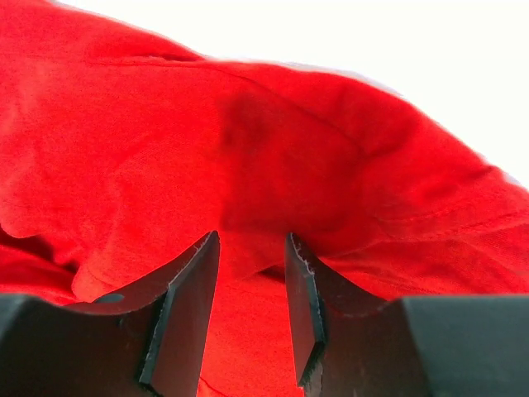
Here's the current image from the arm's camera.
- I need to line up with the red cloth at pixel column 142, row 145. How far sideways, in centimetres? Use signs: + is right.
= -4.6
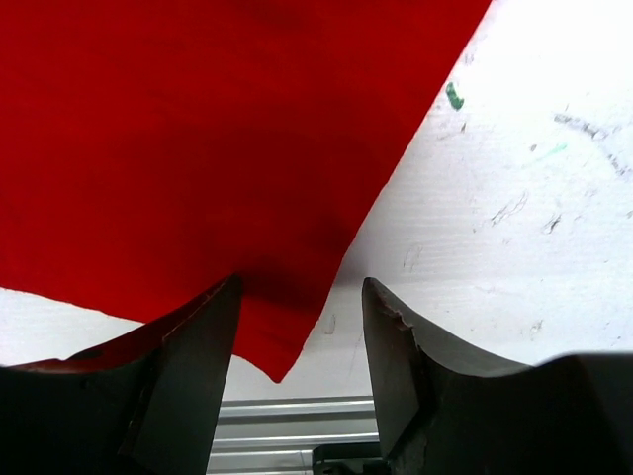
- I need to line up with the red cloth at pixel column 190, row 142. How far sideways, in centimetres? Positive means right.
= -3.2
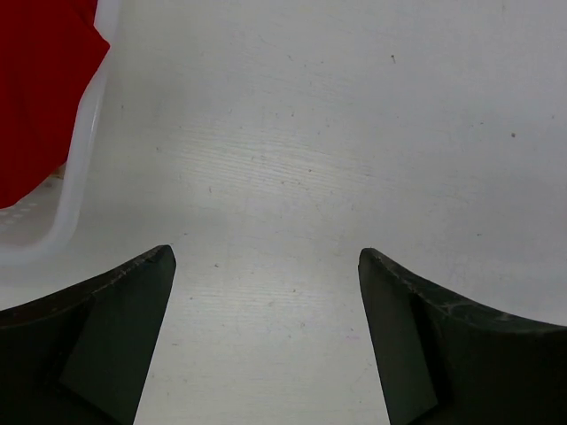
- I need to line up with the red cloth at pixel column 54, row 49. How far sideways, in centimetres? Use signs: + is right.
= -17.1
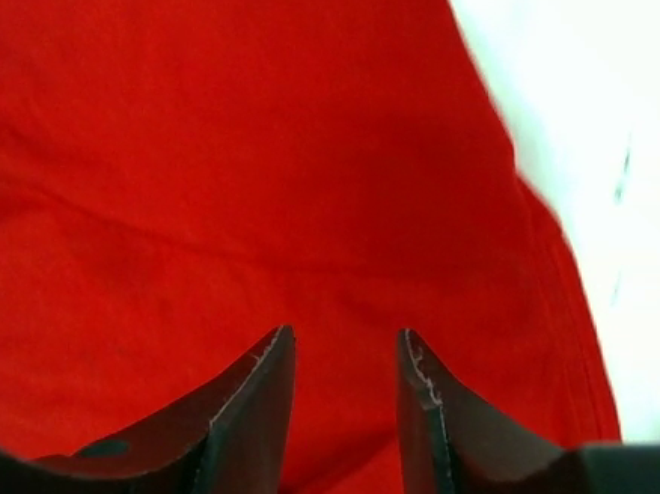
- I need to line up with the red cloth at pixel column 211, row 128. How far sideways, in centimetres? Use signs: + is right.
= -4.4
